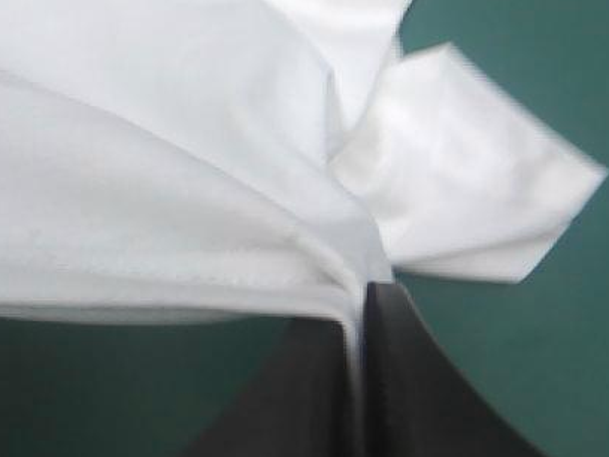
The spot at x=457, y=390 vs the spot at x=560, y=336: is the first one farther from the camera? Answer: nope
depth of the spot at x=573, y=308 Answer: ~28 centimetres
How much further from the camera does the spot at x=479, y=345 appear to be than the spot at x=420, y=345? Answer: ~18 centimetres
How much greater is the camera distance to the spot at x=524, y=309 than to the spot at x=302, y=409? Answer: ~19 centimetres
